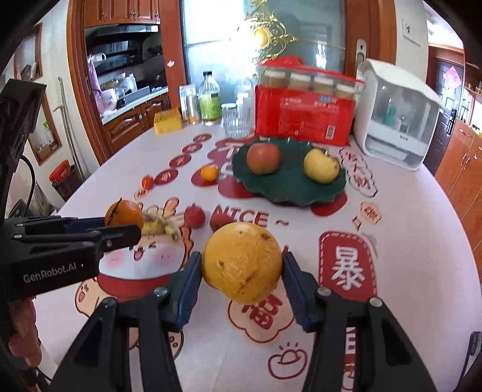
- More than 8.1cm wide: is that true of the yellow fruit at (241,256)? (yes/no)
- No
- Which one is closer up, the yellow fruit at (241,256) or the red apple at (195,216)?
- Pretty sure it's the yellow fruit.
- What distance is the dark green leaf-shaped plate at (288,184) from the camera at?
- It's 34.2cm away.
